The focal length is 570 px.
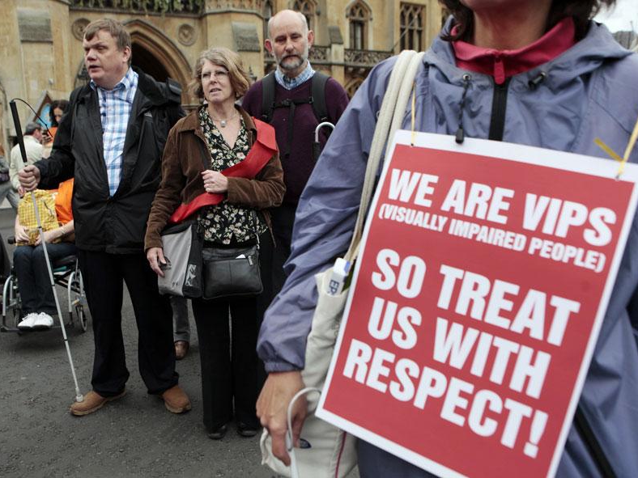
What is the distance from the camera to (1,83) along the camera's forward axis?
1715 cm

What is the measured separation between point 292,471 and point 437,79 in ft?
2.96

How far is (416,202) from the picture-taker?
116cm

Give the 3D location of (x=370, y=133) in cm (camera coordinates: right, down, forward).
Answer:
(12, -24, 131)

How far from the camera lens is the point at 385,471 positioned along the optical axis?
1188mm

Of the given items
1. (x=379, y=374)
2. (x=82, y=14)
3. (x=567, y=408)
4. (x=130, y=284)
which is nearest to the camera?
(x=567, y=408)

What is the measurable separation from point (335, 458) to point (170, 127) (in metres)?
2.75

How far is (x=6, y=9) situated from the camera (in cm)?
1734

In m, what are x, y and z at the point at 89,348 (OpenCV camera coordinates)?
(-1.92, 0.92, 4.79)

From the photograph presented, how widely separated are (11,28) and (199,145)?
17687mm

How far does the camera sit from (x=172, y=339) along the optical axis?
12.2 feet

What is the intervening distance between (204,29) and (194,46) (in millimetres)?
724

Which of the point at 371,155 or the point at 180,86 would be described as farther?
the point at 180,86

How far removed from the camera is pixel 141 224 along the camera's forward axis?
3419 mm

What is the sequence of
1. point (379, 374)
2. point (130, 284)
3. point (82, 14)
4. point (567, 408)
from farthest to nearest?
point (82, 14), point (130, 284), point (379, 374), point (567, 408)

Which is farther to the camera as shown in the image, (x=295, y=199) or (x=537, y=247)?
(x=295, y=199)

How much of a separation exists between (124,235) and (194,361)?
1461mm

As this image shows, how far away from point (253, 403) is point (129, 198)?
4.68 feet

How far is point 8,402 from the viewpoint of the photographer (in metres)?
3.88

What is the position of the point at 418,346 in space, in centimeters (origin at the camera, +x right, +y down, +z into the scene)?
(19, 21, 111)

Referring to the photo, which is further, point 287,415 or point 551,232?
point 287,415

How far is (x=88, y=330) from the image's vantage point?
532 centimetres

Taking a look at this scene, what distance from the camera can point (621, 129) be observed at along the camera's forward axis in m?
1.04
